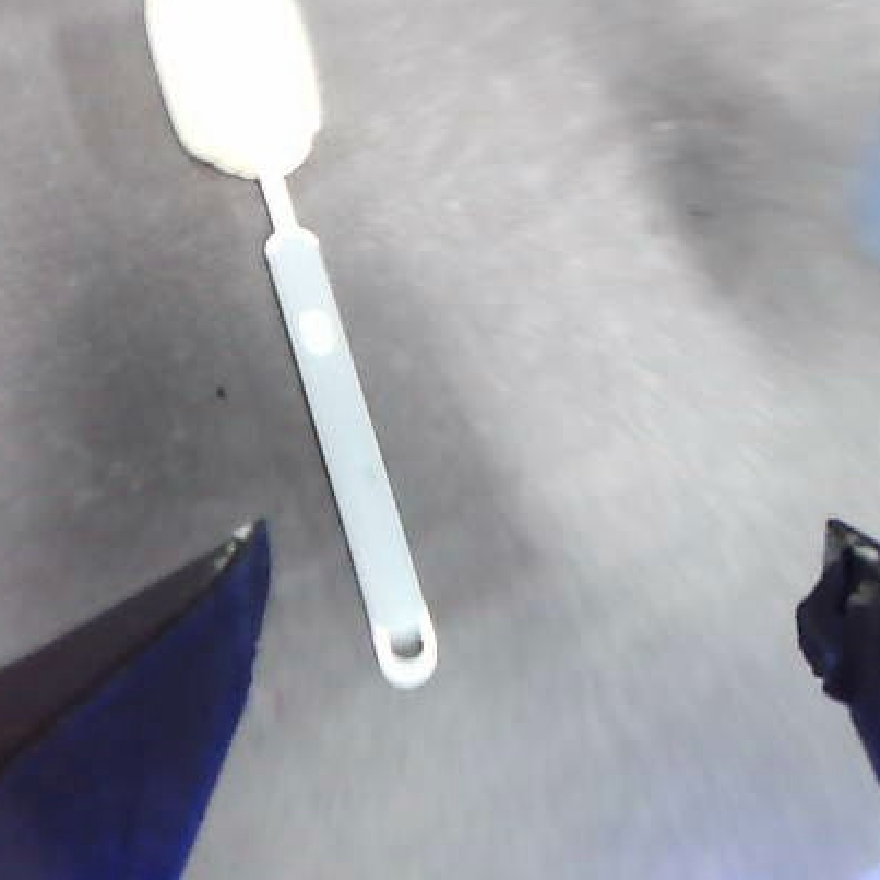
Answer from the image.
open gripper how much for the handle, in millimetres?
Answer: 18
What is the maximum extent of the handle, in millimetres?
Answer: 168
